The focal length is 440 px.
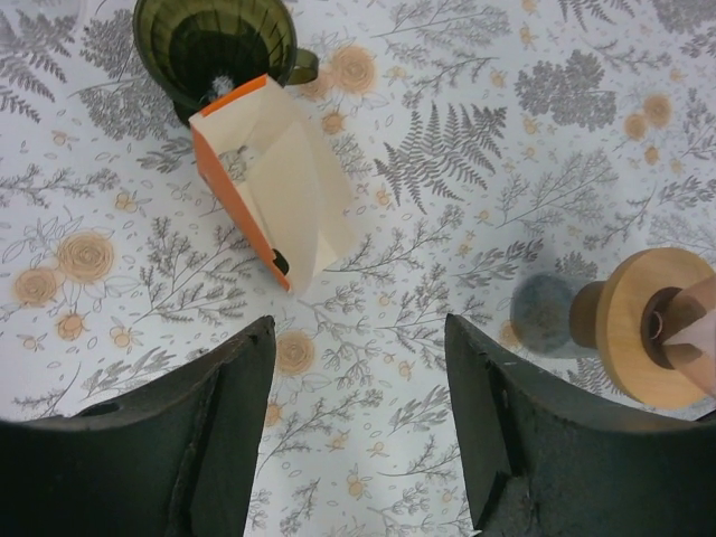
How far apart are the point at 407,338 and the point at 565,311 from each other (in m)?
0.182

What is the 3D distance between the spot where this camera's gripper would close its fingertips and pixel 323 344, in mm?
251

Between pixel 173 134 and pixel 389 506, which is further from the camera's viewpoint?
pixel 389 506

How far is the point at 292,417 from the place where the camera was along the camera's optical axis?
38.4 centimetres

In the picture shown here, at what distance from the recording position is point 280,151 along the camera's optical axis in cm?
31.0

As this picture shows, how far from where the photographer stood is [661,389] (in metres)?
0.318

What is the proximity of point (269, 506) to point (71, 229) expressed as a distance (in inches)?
11.06

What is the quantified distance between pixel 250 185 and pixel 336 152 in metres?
0.084

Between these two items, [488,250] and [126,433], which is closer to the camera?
[126,433]

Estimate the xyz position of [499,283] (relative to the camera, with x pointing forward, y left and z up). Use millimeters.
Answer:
(444, -136, -14)

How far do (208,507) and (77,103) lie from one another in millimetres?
370

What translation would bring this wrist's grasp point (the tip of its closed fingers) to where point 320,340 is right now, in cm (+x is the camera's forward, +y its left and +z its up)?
(24.4, 3.8, -4.4)

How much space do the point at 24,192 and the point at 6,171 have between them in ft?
0.064

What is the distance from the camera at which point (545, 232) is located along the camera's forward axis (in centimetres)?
46.0

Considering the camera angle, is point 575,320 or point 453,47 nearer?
point 575,320

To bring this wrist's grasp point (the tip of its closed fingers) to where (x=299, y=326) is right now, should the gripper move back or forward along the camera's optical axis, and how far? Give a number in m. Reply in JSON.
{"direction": "forward", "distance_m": 0.239}

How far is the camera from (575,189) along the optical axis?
472mm

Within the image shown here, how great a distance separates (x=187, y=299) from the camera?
0.363 m

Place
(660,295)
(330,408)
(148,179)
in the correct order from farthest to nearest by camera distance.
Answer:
(330,408)
(148,179)
(660,295)

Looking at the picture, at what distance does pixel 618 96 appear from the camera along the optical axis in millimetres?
491

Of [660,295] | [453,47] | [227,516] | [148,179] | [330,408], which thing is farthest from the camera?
[453,47]

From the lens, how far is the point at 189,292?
1.192ft

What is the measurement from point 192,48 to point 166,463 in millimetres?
351

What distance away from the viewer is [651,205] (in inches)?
19.73

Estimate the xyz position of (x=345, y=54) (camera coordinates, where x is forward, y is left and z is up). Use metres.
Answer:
(0.404, 0.018, 0.199)

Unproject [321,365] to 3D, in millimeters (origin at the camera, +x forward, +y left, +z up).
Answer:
(393, 39, -85)

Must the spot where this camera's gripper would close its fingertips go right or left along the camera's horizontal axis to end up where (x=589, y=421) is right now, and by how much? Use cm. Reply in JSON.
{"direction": "right", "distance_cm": 3.4}
